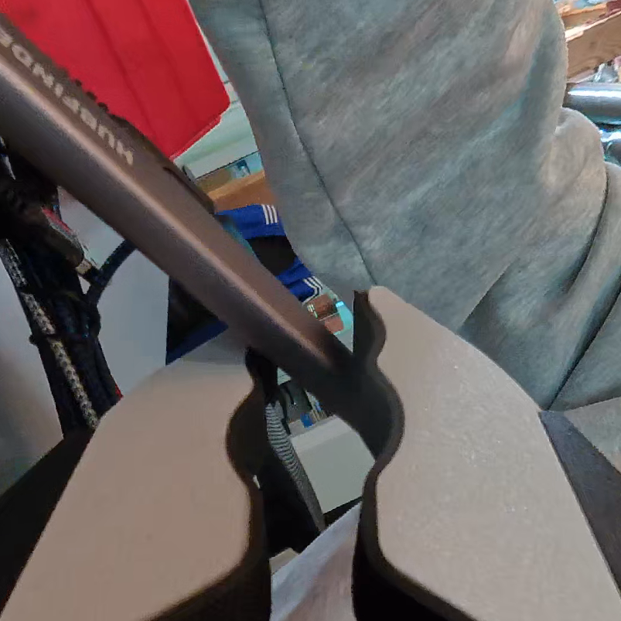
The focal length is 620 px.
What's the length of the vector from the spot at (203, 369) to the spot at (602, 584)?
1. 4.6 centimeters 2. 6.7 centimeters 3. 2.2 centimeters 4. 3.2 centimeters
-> 2.
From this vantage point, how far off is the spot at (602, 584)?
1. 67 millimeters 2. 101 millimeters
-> 1.
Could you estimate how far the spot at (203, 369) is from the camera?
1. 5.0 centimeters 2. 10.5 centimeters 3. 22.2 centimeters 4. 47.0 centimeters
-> 2.
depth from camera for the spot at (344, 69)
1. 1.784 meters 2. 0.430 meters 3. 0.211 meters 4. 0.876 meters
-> 3.
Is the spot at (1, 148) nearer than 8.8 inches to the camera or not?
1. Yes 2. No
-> 1.
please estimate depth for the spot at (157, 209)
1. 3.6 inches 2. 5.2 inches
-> 1.
